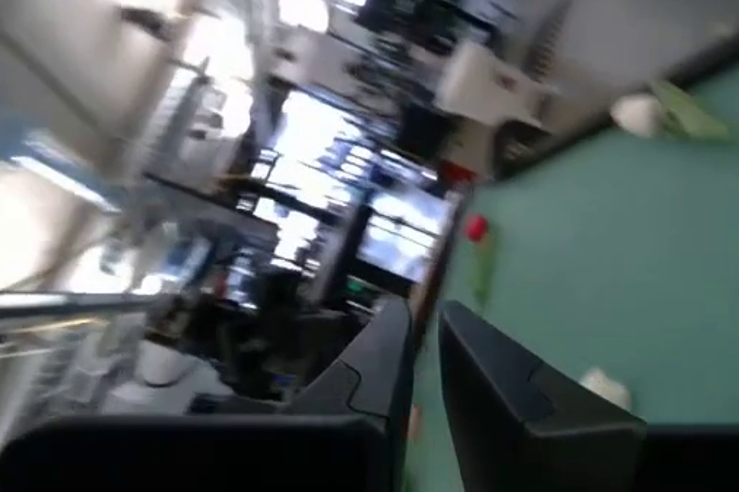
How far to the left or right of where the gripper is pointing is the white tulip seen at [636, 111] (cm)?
Right by 20.8 cm.
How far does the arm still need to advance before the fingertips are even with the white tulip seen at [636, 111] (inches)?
About 12.8 in.
